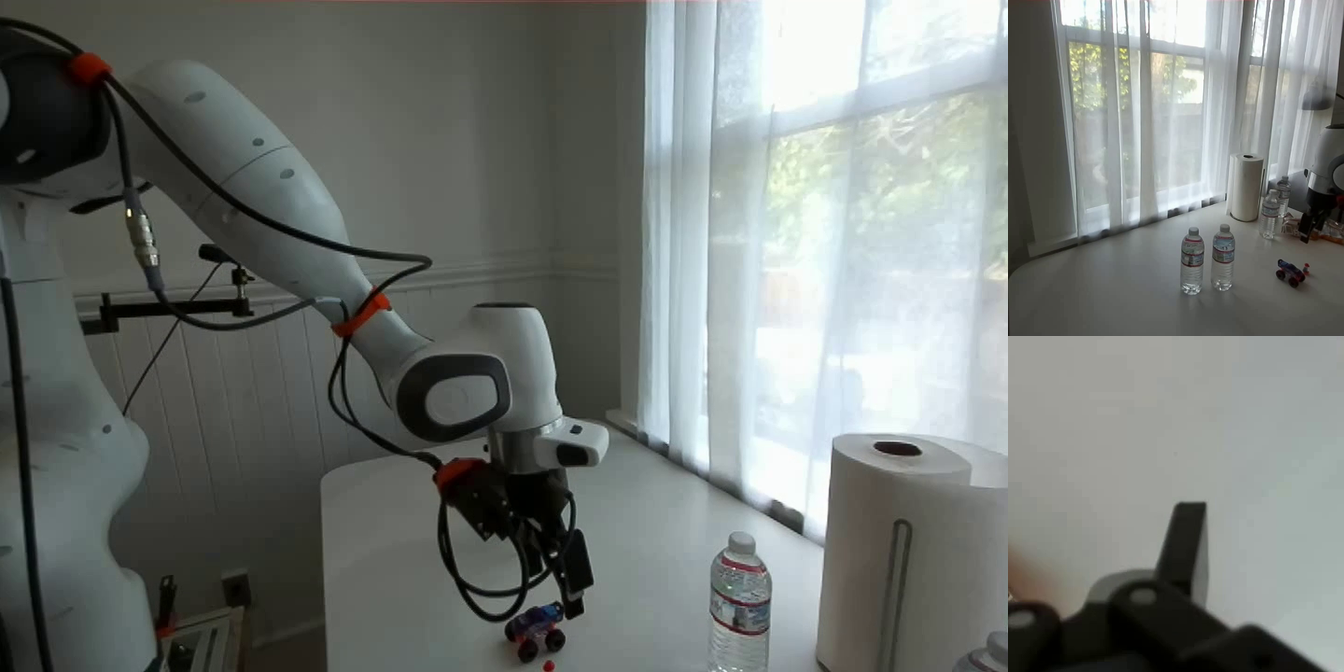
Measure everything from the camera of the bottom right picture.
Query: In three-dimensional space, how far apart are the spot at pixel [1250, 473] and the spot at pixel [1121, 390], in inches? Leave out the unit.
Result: 2.6
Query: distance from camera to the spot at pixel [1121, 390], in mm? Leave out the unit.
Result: 294
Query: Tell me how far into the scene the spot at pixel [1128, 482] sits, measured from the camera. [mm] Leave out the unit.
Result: 316
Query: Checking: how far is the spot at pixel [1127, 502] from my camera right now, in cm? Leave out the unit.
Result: 32.2
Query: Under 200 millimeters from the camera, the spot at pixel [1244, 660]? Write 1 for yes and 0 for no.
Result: 1
